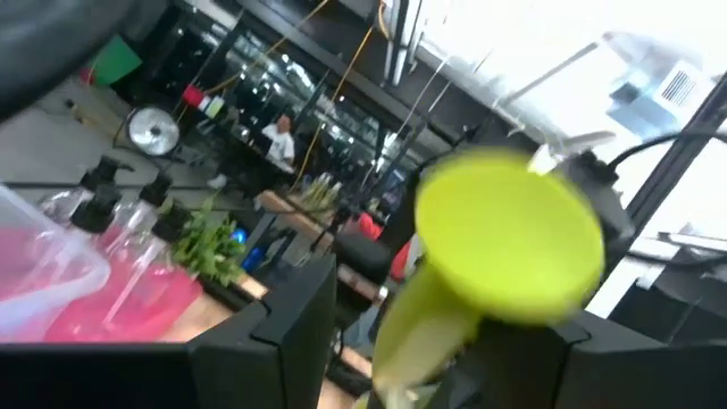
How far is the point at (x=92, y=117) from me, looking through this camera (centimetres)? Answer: Estimated at 377.1 centimetres.
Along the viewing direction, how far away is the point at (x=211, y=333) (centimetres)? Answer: The camera is 6.1 centimetres from the point at (x=211, y=333).
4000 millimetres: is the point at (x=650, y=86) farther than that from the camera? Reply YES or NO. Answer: NO
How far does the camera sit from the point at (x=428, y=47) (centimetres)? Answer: Close to 384.4 centimetres.
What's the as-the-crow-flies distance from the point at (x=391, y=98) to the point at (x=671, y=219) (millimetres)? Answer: About 2821 millimetres apart.
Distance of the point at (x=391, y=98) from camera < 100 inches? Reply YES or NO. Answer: NO
